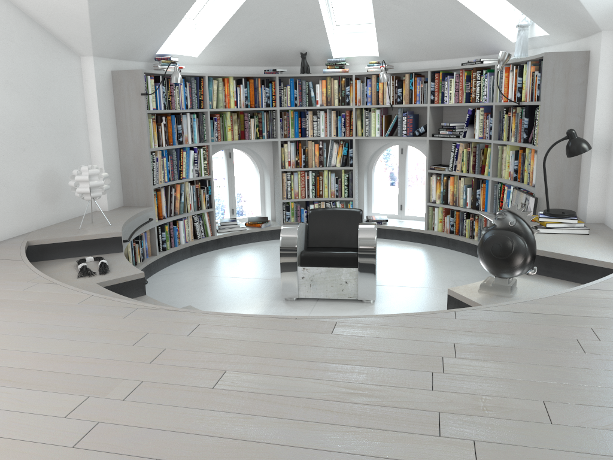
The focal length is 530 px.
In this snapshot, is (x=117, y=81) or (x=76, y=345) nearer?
(x=76, y=345)

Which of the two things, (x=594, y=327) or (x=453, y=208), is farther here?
(x=453, y=208)

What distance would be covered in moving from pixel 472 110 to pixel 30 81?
4268mm

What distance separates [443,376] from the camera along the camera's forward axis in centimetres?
193

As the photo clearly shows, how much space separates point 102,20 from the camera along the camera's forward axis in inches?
176

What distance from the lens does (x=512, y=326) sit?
2.34 meters

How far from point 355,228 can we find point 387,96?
7.18ft

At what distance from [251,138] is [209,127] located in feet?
2.02

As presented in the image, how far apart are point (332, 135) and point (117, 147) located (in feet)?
8.61

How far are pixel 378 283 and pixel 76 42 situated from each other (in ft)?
11.5

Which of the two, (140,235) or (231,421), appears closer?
(231,421)

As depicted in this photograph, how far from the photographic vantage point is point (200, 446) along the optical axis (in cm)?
156

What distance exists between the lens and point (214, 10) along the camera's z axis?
5.82 m

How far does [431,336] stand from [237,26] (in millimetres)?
4633

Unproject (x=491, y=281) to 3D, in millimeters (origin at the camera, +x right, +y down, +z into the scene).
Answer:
(1140, 418, 3276)

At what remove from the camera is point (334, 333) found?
2.30 meters

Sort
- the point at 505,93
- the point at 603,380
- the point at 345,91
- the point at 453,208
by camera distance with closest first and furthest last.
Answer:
the point at 603,380, the point at 505,93, the point at 453,208, the point at 345,91

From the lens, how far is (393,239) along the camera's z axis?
6663mm

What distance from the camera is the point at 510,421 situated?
1.64m

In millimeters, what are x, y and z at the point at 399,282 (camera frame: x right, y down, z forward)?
(888, 651, 5062)

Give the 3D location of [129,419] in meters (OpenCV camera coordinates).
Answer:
(-0.57, 0.66, 1.70)

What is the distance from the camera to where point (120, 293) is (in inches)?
147

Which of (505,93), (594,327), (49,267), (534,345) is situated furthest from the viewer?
(505,93)
